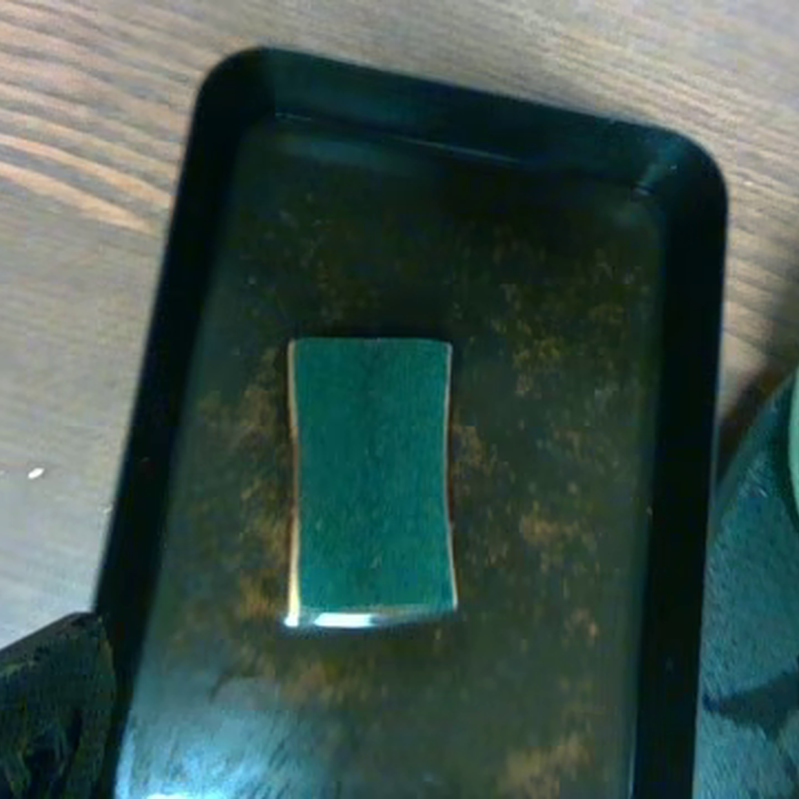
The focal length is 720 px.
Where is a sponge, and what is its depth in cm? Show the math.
Location: (371, 531)
Edge pixels: (370, 340), (370, 624)
Span in pixels = 624 - 340 = 284 px
True span ≈ 9.2 cm
Distance from the camera = focal length * true span / span in pixels = 720 * 9.2 / 284 = 23.3 cm
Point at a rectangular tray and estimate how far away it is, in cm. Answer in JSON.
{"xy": [405, 207], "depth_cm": 27.9}
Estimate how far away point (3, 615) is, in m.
0.236
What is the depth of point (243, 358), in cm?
25.9
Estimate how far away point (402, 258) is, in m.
0.275
